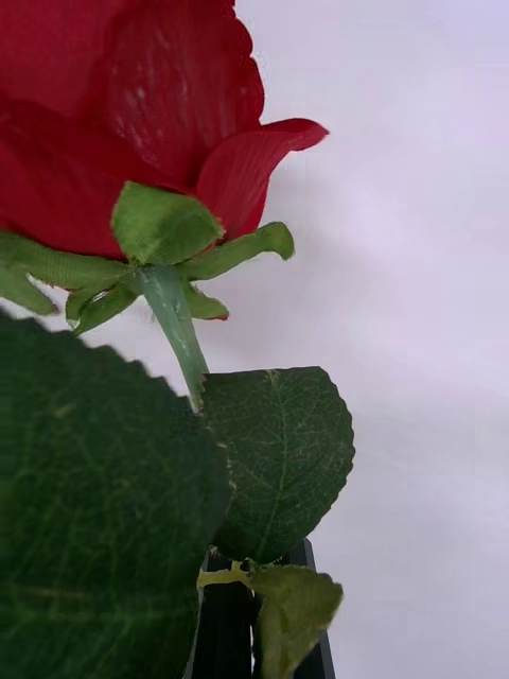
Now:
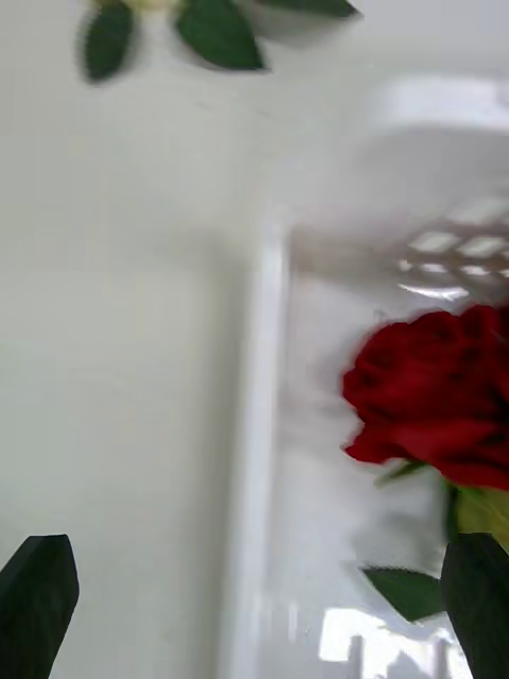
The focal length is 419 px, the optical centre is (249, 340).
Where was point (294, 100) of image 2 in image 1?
out of view
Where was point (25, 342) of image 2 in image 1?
out of view
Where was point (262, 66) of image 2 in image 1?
out of view
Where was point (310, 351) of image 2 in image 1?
out of view
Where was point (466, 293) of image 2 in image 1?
out of view
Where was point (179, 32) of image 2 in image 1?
out of view
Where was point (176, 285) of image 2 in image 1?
out of view
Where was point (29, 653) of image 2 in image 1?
on the gripper
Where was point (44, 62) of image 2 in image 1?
out of view
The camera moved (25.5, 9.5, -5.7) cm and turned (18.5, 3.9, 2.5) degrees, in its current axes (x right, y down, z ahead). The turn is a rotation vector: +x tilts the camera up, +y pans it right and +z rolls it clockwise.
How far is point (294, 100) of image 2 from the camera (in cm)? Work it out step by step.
In image 1: out of view, so can't triangulate
Estimated depth ≈ 23.7 cm
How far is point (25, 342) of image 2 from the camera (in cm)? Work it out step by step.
In image 1: out of view, so can't triangulate
Estimated depth ≈ 23.0 cm
